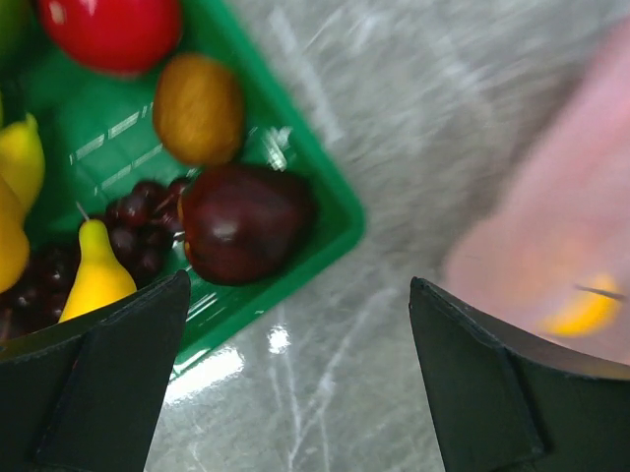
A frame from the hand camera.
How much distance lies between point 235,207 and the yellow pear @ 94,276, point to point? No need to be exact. 81mm
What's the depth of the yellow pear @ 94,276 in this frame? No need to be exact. 197mm
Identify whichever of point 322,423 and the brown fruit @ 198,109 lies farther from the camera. point 322,423
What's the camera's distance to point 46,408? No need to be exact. 71mm
